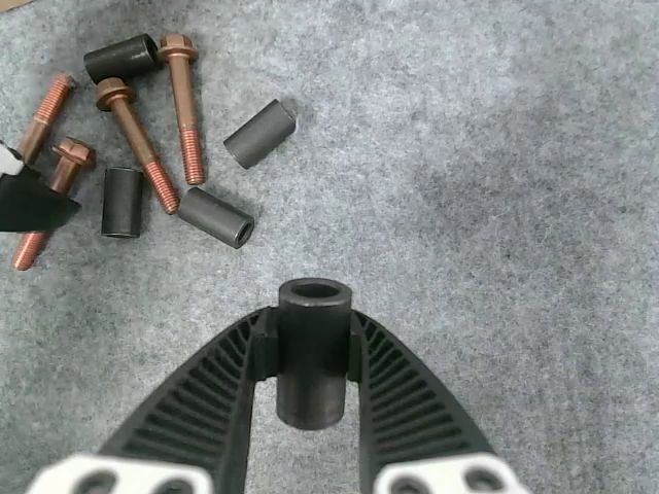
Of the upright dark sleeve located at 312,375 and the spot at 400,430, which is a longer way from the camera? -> The upright dark sleeve located at 312,375.
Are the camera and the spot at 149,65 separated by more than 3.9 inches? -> Yes.
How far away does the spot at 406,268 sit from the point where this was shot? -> 8.9 inches.
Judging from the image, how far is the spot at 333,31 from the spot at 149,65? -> 3.7 inches.
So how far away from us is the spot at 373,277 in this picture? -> 9.0 inches.
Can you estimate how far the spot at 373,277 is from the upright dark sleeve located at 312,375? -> 4.3 inches.
